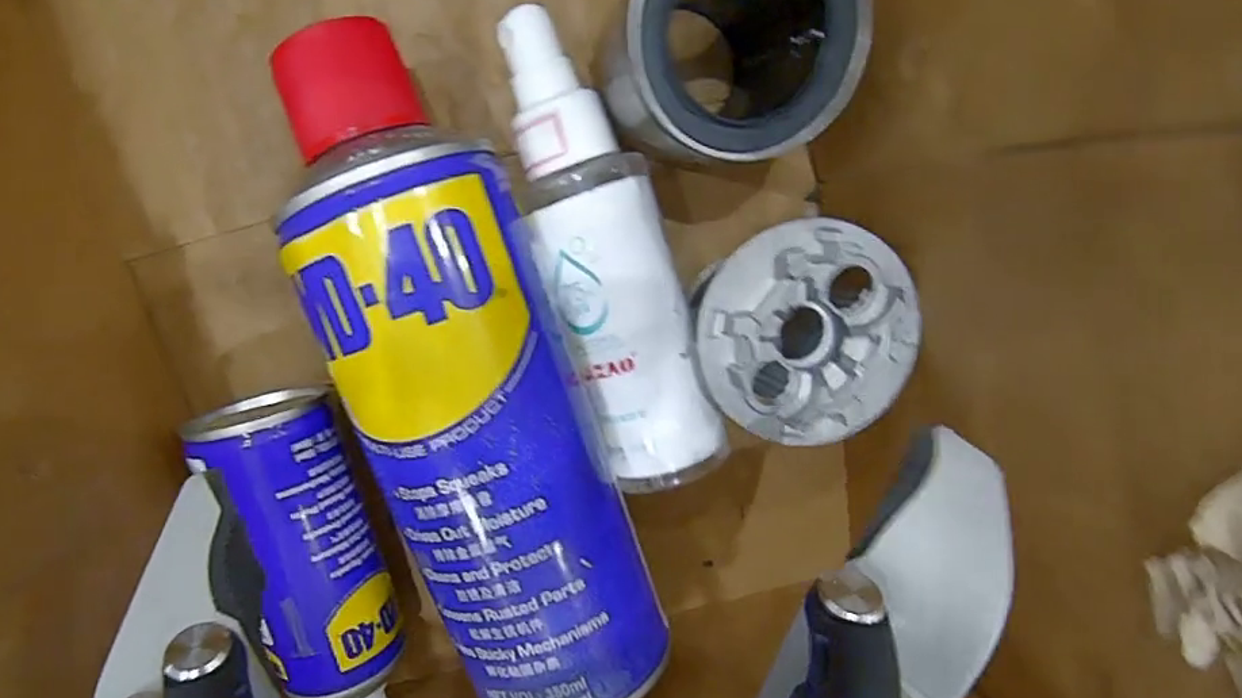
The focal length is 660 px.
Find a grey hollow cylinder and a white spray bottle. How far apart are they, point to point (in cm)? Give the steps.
Grey hollow cylinder: at (748, 42), depth ≈ 17.7 cm
White spray bottle: at (606, 292), depth ≈ 17.7 cm
Gap across the image ≈ 8.2 cm
Depth gap = 17.7 - 17.7 = 0.0 cm
Distance = sqrt(gap across the image^2 + depth gap^2) = sqrt(8.2^2 + 0.0^2) = 8.2 cm
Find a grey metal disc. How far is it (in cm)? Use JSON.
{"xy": [807, 329], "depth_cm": 16.6}
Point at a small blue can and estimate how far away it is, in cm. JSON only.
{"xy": [305, 549], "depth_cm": 18.7}
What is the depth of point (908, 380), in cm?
18.1
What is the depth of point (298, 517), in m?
0.19
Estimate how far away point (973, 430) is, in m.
0.16
